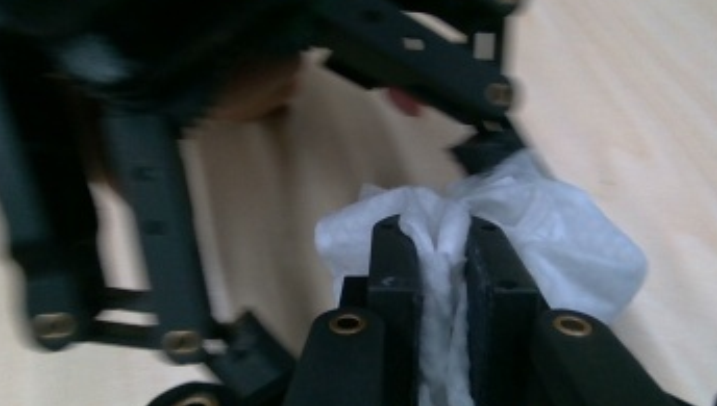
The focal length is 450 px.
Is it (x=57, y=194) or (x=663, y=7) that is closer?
(x=57, y=194)

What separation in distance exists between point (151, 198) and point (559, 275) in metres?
0.076

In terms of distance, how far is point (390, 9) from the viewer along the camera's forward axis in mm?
95

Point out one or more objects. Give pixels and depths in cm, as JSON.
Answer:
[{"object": "white wipe", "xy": [561, 240], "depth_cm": 7.9}]

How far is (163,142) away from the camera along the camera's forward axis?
0.088 meters

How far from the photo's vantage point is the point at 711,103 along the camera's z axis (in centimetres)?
15.4

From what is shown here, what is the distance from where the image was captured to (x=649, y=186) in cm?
14.2

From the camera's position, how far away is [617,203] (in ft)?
0.461

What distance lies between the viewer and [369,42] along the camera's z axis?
9.4cm

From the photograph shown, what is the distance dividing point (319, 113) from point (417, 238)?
0.107 metres

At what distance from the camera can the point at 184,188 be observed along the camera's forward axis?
0.294 feet

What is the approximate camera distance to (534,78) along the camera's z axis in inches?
6.75

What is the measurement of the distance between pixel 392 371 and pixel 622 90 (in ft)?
0.479

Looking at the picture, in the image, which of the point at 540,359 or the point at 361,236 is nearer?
the point at 540,359

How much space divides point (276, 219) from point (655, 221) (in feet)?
0.402

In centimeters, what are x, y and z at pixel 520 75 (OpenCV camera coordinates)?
(6.3, -4.9, 17.3)

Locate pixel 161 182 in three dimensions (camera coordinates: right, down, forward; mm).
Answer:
(-37, -4, 88)
